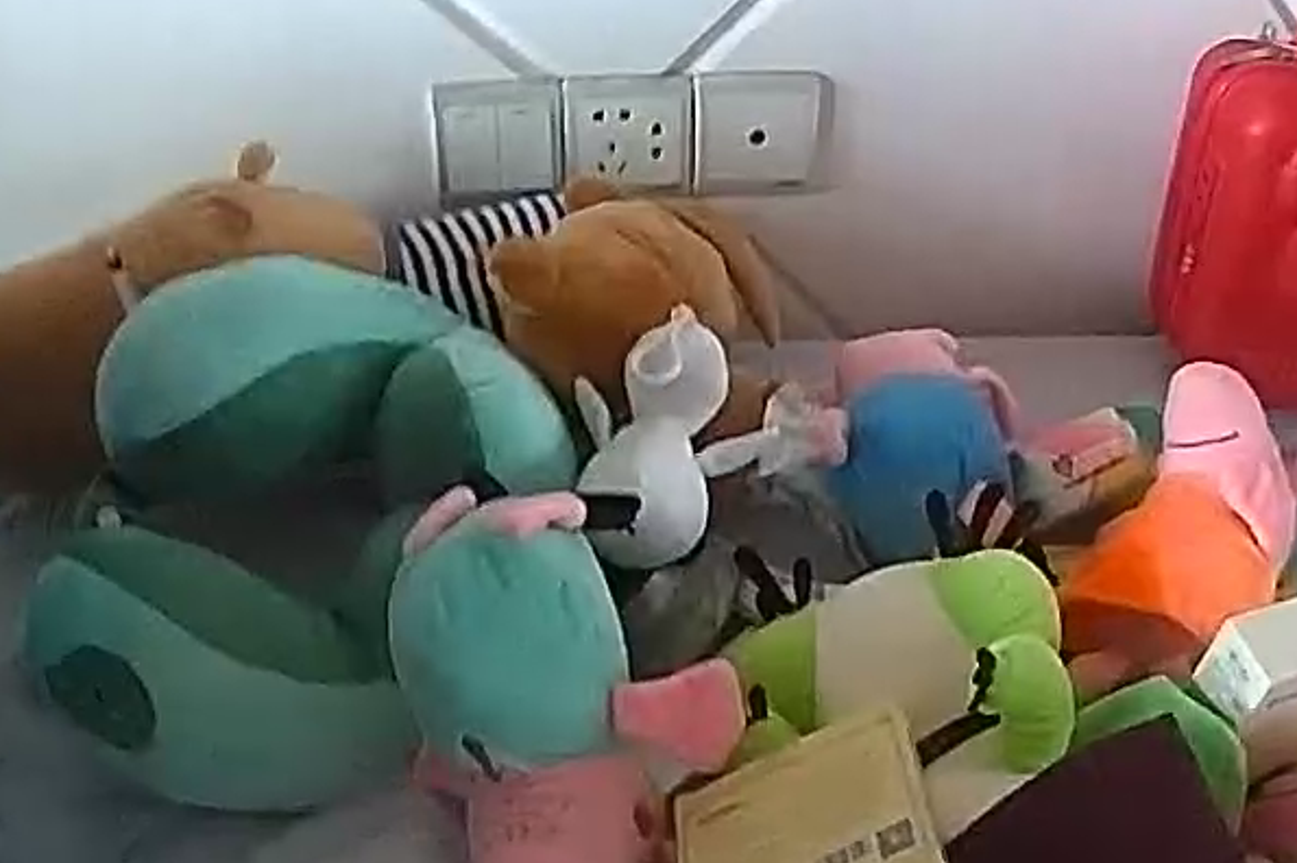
Lengthwise, the teal plush located at (210,685) comes in at around 7.1 inches.
The real width of the teal plush located at (210,685) is roughly 4.1 inches.
From the camera's viewpoint, the closer of the teal plush located at (210,685) and the white box located at (1289,665) is the white box.
